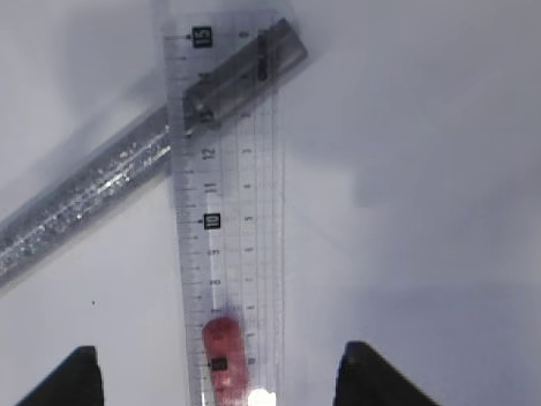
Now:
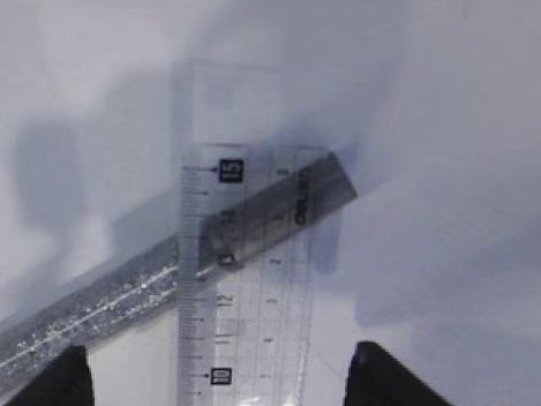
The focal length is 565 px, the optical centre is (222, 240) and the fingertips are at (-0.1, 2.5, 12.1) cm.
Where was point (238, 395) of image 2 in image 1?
[227, 236]
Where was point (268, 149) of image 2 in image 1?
[230, 15]
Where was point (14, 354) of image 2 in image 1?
[45, 219]
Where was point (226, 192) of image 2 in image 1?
[200, 56]
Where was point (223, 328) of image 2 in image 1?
[210, 178]
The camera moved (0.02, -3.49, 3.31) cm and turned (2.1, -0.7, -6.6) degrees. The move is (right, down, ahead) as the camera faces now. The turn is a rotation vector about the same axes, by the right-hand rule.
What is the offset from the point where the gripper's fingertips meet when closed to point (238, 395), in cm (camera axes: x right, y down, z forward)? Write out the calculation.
In image 1: (227, 236)
Lens distortion: small
Without the rotation = (227, 236) rotated by (-2.1, 0.7, 6.6) degrees = (233, 258)
Shift in y = 258 - 395 = -137 px
Pixels from centre = 258 - 240 = 18 px
Depth = (focal length × move down - pixels from centre × move ahead) / shift = (565 × (-3.49) - 18 × 3.31) / (-137) = (-1971.85 - 59.58) / (-137) = -2031.43 / (-137) = 14.8 cm
Right of the camera = (x - centre x) × depth / focal length = (238 - 222) × 14.8 / 565 = 0.4 cm
Down from the camera = (y - centre y) × depth / focal length = (395 - 240) × 14.8 / 565 = 4.1 cm
Offset = (right, down, depth) - fingertips = (0.4, 4.1, 14.8) - (-0.1, 2.5, 12.1) = (0.5, 1.6, 2.7) cm
Would closing now pinch that exact spot? no
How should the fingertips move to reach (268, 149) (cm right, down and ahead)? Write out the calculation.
In image 1: (230, 15)
Lens distortion: small
Without the rotation = (230, 15) rotated by (-2.1, 0.7, 6.6) degrees = (261, 41)
Shift in y = 41 - 149 = -108 px
Pixels from centre = 41 - 240 = -199 px
Depth = (focal length × move down - pixels from centre × move ahead) / shift = (565 × (-3.49) - (-199) × 3.31) / (-108) = (-1971.85 - (-658.69)) / (-108) = -1313.16 / (-108) = 12.2 cm
Right of the camera = (x - centre x) × depth / focal length = (268 - 222) × 12.2 / 565 = 1.0 cm
Down from the camera = (y - centre y) × depth / focal length = (149 - 240) × 12.2 / 565 = -2.0 cm
Offset = (right, down, depth) - fingertips = (1.0, -2.0, 12.2) - (-0.1, 2.5, 12.1) = (1.1, -4.5, 0.1) cm
Would closing now pinch that exact spot? no
